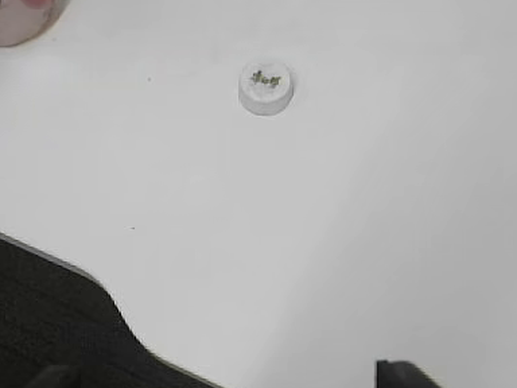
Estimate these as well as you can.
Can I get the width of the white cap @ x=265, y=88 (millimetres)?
29 millimetres wide.

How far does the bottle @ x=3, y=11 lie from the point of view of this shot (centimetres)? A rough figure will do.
About 37 centimetres from the camera.

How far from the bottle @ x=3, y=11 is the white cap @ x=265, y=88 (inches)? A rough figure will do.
Around 6 inches.

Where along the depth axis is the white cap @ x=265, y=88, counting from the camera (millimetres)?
The depth is 361 millimetres.

